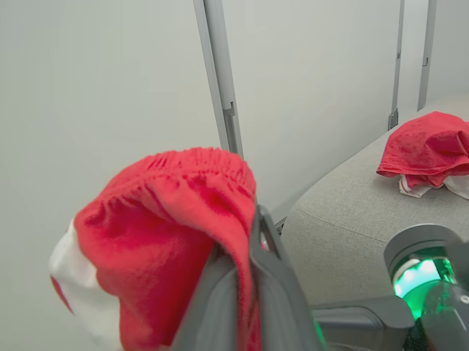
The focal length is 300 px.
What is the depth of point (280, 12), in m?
0.749
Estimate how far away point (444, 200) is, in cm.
45.5
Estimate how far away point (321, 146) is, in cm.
105.2
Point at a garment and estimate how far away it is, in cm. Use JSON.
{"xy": [439, 151], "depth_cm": 43.5}
